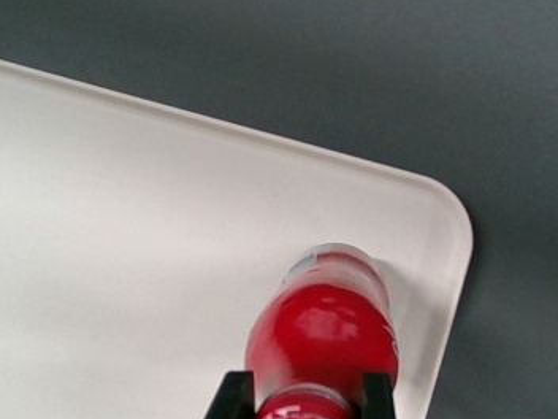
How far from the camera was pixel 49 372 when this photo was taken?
366 millimetres

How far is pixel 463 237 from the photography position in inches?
12.75

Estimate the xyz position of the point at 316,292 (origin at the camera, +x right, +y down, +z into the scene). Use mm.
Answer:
(11, 24, 179)

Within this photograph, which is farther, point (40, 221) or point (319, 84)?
point (40, 221)

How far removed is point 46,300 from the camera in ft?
1.211

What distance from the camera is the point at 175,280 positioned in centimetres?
35.6

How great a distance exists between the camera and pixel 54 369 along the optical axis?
36.5cm

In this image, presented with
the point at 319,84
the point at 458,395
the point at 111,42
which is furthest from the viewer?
the point at 111,42

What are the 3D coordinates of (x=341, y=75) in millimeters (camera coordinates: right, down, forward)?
(36, -77, 346)

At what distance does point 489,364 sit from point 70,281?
241 mm

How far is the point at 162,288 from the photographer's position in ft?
1.171

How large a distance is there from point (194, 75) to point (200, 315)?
0.138 m

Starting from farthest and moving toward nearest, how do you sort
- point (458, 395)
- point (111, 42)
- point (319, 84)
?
1. point (111, 42)
2. point (319, 84)
3. point (458, 395)

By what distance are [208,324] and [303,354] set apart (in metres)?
0.197

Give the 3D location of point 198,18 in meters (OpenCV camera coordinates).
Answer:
(-0.047, -0.113, 0.363)

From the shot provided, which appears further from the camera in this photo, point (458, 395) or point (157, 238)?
point (157, 238)

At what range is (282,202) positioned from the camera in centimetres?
34.7

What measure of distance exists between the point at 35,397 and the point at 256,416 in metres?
0.275

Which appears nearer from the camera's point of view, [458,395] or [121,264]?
[458,395]

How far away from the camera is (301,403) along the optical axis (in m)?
0.129

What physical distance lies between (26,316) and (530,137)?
306mm

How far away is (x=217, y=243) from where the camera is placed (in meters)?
0.353

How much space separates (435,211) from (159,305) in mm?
164
